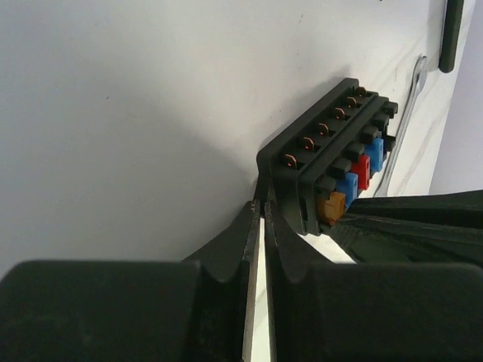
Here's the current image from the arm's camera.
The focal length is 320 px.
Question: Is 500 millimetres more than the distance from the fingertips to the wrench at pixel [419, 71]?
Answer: Yes

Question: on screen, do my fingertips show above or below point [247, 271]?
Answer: Above

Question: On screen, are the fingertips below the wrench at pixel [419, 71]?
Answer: Yes

